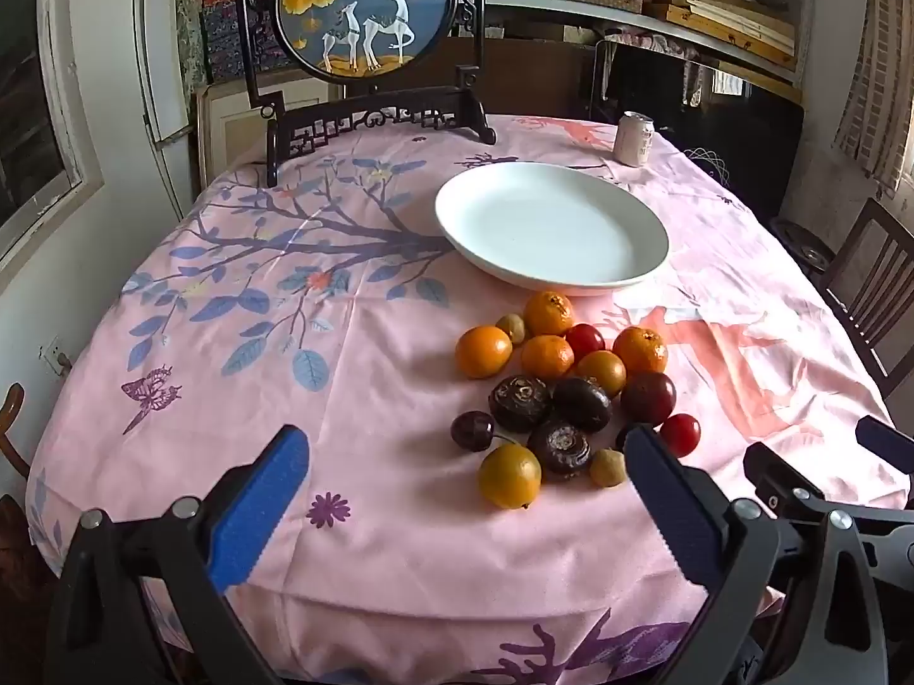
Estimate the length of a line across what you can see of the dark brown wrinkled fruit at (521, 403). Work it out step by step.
Real span ≈ 3.8 cm
Endpoints: (500, 382), (539, 422)
Apparent span = √((539 - 500)² + (422 - 382)²) = 56 px
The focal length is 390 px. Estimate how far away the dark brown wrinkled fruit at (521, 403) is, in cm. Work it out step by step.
Depth = focal length · real span / apparent span = 390 · 3.8 / 56 = 26.5 cm
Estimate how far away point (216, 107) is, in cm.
111.7
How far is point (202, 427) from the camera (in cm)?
23.1
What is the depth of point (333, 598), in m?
0.15
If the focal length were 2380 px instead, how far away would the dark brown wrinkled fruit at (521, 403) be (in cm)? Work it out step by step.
Depth = focal length · real span / apparent span = 2380 · 3.8 / 56 = 161.5 cm
